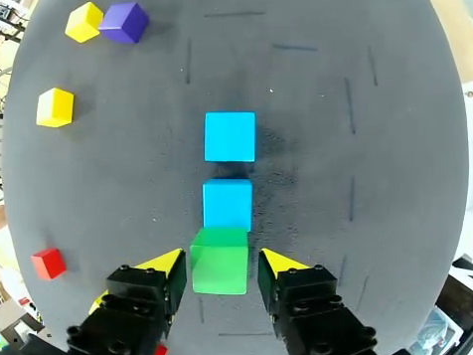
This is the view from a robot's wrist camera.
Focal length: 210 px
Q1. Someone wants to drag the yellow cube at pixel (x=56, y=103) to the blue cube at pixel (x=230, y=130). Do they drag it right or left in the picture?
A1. right

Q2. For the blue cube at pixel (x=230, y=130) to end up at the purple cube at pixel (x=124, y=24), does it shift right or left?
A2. left

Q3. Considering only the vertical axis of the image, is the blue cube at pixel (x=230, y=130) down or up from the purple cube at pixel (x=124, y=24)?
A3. down

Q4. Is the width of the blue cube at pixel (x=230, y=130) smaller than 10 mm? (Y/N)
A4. N

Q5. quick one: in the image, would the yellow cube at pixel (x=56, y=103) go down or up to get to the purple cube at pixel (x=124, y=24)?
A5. up

